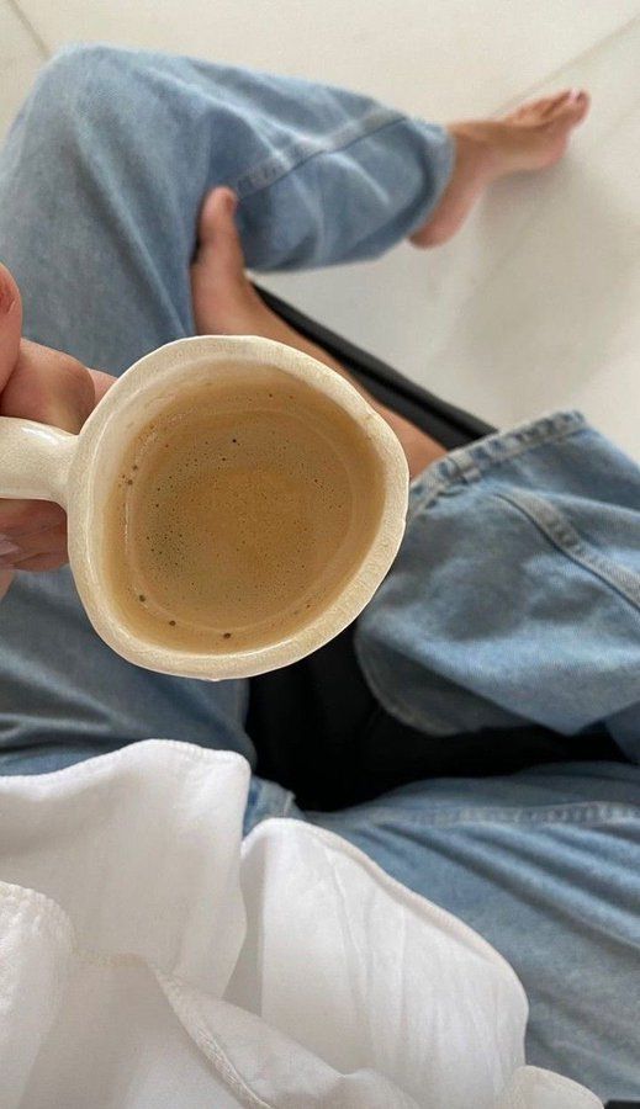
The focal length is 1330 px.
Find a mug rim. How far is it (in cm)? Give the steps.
Pixel: (90, 478)
Edge pixels: (167, 673), (287, 348)
Size in pixels = sqrt((287 - 167)^2 + (673 - 348)^2) = 346 px
Actual size: about 8.5 cm
Depth = focal length * actual size / size in pixels = 1330 * 8.5 / 346 = 32.7 cm
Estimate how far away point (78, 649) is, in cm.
45.7
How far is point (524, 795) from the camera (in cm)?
48.3
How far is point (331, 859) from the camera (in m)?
0.441
